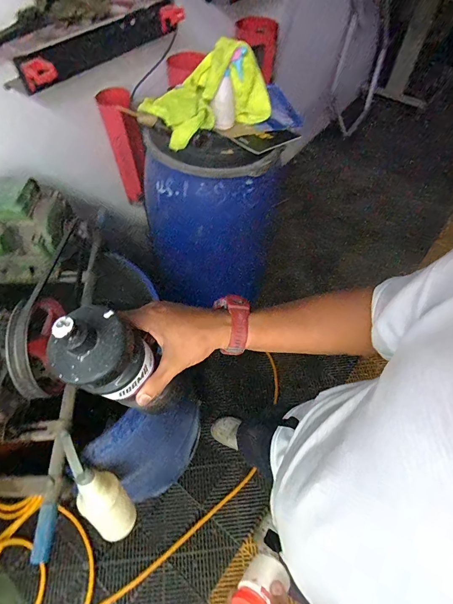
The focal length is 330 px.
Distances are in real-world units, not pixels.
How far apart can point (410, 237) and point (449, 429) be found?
84.6cm

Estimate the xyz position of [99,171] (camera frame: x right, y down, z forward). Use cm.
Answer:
(-43.0, -44.0, 111.9)

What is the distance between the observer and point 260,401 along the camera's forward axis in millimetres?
1466

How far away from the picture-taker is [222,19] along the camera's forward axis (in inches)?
51.47

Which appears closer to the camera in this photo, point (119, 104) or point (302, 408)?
point (302, 408)

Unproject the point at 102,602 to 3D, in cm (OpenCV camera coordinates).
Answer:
(-43.1, 103.9, 114.7)

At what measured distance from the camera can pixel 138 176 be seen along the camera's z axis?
4.046 feet

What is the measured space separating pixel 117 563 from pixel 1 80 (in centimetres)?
155.8

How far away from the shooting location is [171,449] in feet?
4.55

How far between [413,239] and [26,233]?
3.212 ft

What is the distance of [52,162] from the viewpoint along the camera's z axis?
1.02m

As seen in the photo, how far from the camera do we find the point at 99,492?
0.65 m

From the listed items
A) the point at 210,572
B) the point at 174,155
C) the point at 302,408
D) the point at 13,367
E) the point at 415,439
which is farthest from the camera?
the point at 210,572

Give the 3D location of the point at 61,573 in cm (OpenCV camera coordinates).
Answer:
(-58.5, 96.0, 117.2)

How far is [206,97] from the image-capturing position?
89.0 cm

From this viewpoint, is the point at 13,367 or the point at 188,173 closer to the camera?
the point at 13,367

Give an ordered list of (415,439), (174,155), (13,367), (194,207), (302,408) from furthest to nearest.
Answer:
1. (194,207)
2. (174,155)
3. (302,408)
4. (13,367)
5. (415,439)

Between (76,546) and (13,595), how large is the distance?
0.776 ft

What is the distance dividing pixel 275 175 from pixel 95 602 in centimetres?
153.8

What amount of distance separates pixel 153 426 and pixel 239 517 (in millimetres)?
486

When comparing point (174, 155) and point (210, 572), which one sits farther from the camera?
point (210, 572)

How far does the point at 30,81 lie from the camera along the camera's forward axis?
29.89 inches

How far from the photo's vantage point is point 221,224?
42.16 inches
